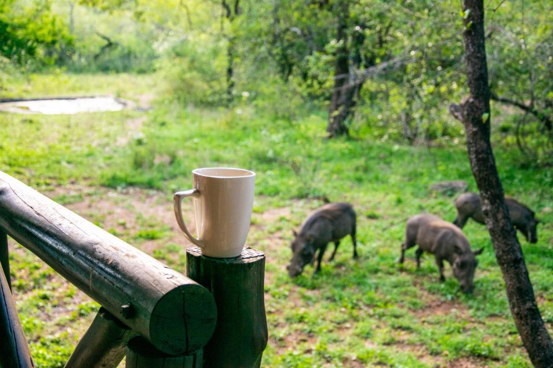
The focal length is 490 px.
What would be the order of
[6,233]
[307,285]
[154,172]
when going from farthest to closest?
[154,172] > [307,285] > [6,233]

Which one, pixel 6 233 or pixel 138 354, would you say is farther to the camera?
pixel 6 233

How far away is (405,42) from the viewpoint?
8484 mm

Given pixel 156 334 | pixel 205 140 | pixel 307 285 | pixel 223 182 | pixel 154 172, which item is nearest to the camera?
pixel 156 334

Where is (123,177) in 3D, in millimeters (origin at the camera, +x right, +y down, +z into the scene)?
(-3052, -121, 9875)

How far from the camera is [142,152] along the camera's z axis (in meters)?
10.9

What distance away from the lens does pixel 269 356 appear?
447 centimetres

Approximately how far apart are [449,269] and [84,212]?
5601 mm

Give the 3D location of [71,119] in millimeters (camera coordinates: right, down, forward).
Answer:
(-6690, -2101, 16125)

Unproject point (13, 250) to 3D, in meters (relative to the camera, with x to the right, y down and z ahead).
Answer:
(-3.40, 0.85, 6.38)

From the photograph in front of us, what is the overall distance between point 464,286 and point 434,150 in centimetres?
806

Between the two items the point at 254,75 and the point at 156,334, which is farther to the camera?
the point at 254,75

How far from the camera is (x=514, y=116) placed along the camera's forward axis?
11.2 meters

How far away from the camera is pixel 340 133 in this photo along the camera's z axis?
15312 millimetres

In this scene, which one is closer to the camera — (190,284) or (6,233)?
(190,284)

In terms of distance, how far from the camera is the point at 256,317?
186 centimetres

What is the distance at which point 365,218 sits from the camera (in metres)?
8.53

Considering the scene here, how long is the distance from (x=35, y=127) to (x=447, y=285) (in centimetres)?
1230

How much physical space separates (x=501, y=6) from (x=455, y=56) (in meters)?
1.13

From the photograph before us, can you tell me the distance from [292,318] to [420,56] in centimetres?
523

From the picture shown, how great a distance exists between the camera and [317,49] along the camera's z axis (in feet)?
52.4

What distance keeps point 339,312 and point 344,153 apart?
789 cm

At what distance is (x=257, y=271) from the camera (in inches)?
72.2
